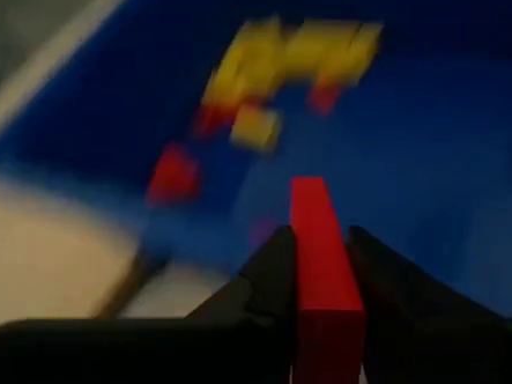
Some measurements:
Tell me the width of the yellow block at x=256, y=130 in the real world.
About 2.6 inches
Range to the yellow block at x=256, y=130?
About 21.0 inches
